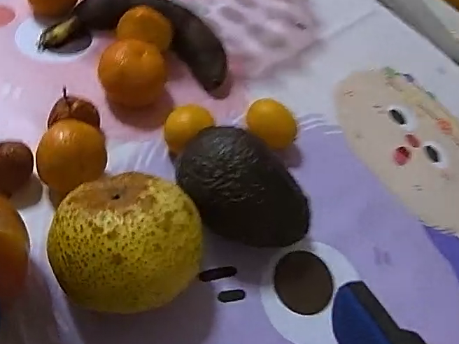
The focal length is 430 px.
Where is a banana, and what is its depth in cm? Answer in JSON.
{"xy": [198, 46], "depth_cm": 30.7}
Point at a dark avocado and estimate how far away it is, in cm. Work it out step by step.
Location: (244, 191)
Edges: (201, 132), (280, 246)
Apparent size = √((280 − 201)² + (246 − 132)²) = 139 px
Physical size ≈ 7.3 cm
Distance from the camera = focal length × physical size / apparent size = 430 × 7.3 / 139 = 22.6 cm
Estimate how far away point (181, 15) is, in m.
0.318
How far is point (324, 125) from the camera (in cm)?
31.3
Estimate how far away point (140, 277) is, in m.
0.173
